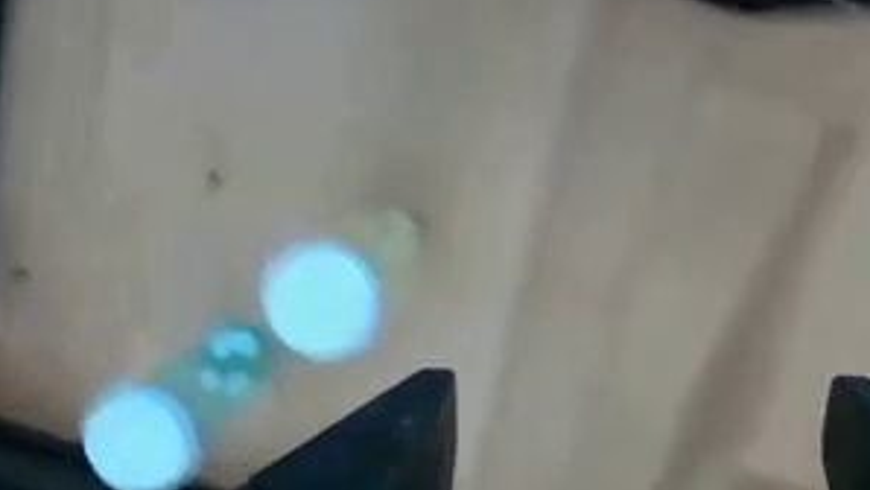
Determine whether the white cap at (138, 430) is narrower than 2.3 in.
yes

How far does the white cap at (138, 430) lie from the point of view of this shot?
Its depth is about 229 mm.

